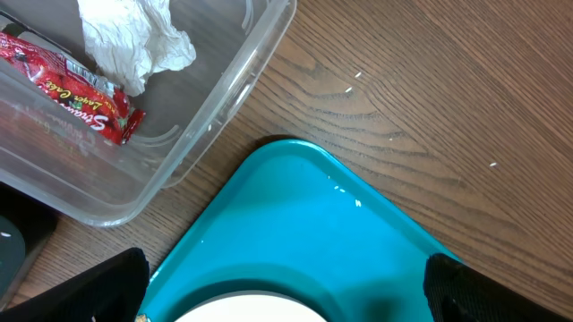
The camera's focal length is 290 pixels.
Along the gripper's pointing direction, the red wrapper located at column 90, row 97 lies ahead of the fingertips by 0.122 m.
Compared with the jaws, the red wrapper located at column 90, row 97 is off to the left.
